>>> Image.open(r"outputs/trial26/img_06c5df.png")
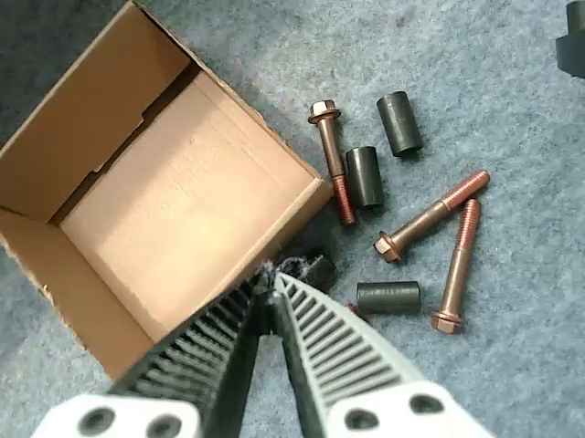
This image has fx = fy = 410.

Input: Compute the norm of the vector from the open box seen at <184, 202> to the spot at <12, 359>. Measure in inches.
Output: 6.7 in
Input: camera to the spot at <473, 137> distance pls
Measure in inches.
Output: 9.5 in
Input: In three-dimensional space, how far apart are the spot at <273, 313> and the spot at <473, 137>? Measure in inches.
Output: 7.0 in
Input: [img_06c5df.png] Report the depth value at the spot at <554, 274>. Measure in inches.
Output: 9.0 in
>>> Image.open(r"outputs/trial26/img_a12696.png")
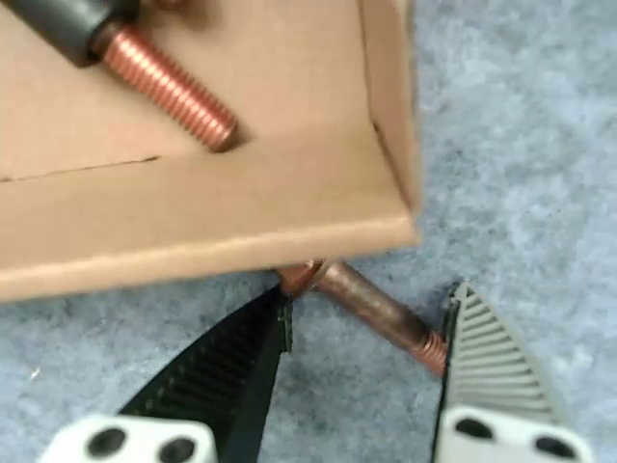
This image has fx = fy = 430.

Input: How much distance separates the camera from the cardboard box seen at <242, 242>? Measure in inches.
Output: 2.3 in
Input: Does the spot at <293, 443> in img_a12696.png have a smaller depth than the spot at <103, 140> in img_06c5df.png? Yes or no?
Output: yes
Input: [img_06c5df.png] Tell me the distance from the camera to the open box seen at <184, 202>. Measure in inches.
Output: 10.7 in
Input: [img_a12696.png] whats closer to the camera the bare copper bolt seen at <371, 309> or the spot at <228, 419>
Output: the spot at <228, 419>
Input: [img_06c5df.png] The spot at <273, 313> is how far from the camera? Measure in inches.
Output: 4.9 in
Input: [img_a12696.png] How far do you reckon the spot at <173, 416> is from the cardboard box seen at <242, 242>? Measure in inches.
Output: 1.8 in
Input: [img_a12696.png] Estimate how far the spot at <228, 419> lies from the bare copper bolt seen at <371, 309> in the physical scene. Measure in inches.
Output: 1.9 in
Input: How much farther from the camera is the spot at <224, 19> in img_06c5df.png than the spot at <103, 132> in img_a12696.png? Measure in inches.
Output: 6.9 in
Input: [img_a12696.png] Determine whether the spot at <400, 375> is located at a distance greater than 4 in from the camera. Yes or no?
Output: yes
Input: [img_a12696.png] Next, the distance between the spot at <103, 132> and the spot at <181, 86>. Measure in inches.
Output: 1.1 in
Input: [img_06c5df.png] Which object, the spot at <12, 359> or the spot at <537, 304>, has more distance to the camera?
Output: the spot at <12, 359>
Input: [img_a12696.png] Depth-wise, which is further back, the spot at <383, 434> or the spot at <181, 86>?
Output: the spot at <383, 434>
